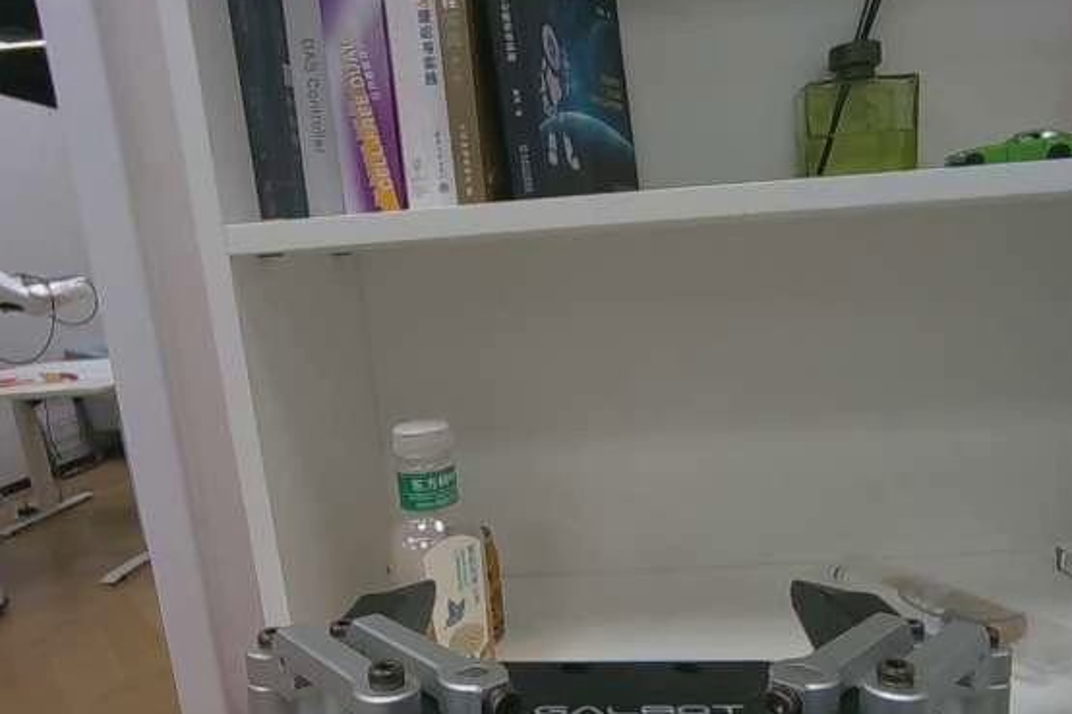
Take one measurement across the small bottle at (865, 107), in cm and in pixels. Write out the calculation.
Actual span ~ 9.3 cm
Edge pixels: (800, 107), (918, 107)
Span in the image = 918 - 800 = 118 px
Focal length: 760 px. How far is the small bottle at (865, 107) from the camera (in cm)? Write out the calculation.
Distance = focal length * actual span / span in the image = 760 * 9.3 / 118 = 59.9 cm
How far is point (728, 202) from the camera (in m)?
0.45
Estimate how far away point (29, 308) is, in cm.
236.8
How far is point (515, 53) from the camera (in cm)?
48.3
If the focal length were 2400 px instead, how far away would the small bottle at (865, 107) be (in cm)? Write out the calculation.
Distance = focal length * actual span / span in the image = 2400 * 9.3 / 118 = 189.2 cm
